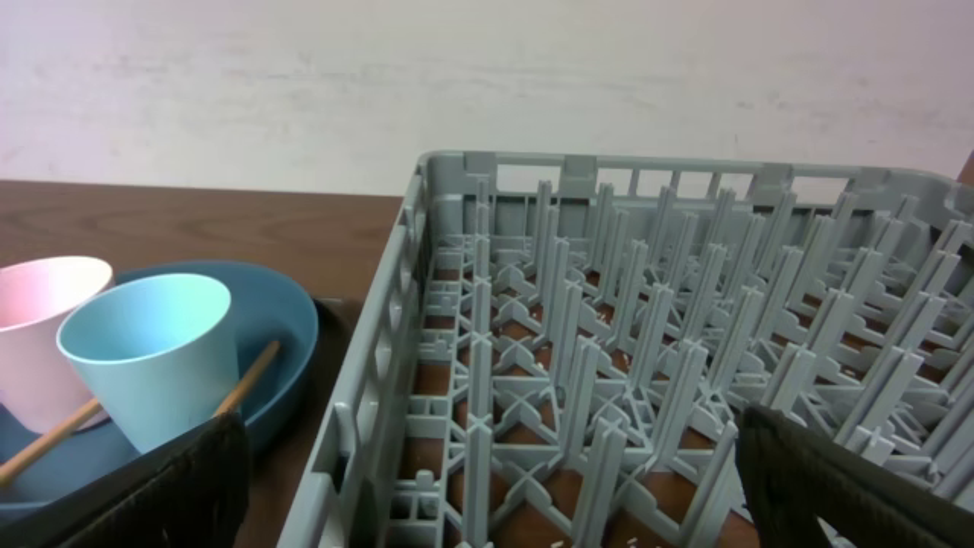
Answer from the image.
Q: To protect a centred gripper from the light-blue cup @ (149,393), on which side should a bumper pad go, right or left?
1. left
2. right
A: 1
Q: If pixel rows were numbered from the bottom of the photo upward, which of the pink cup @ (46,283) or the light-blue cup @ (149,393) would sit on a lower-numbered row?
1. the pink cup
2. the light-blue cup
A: 2
